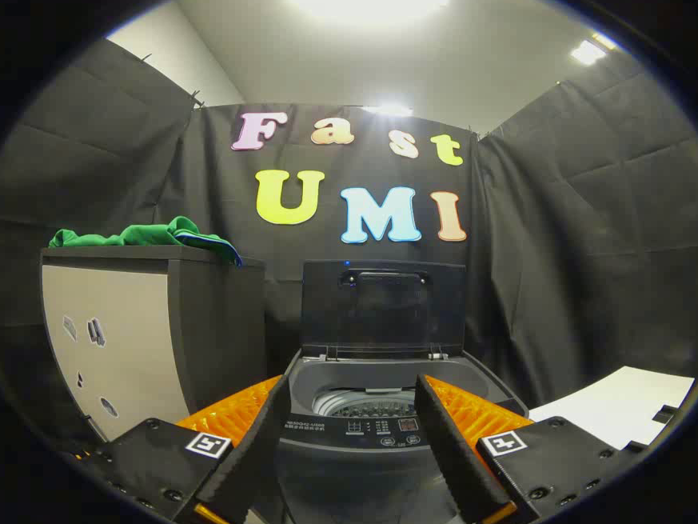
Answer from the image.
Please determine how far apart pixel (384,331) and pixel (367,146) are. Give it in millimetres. About 1121 mm.
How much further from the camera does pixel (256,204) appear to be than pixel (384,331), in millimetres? The gap is 562 mm.
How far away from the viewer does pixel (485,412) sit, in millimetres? About 86 mm.
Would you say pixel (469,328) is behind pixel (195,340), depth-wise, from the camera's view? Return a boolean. true
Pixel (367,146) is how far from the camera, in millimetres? 1243 mm or so.
